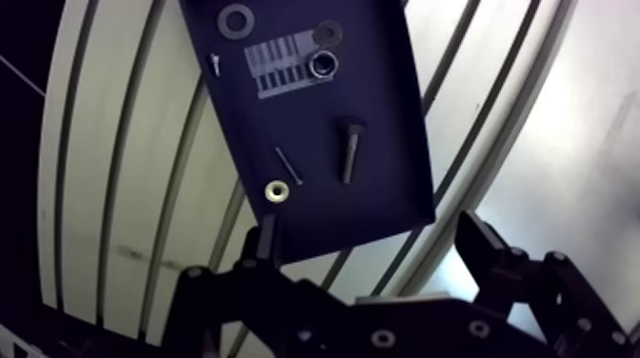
**Which has the larger depth value, pixel 345,231 or pixel 244,57?**
pixel 345,231

**depth from camera for the thin pin at 288,165
(Unit: cm) Digits only.**
25.5

**distance camera pixel 103,281
(Unit: cm) Digits only.**
31.1

**Does the camera see pixel 41,274 from a shorter distance than the tray at 381,94? Reply YES or NO.**
NO

**What's the z-distance of pixel 238,137 from the camera, in cm? Digits only.**
24.1

**How far from the camera would you say pixel 567,154 is, in cm? Digits only.**
26.5

**Straight-line distance, pixel 41,274 to the tray at 381,94, in cm? Digits only.**
36.6

**How far is it from pixel 244,57 over to pixel 382,202, in cm? Digits only.**
14.7

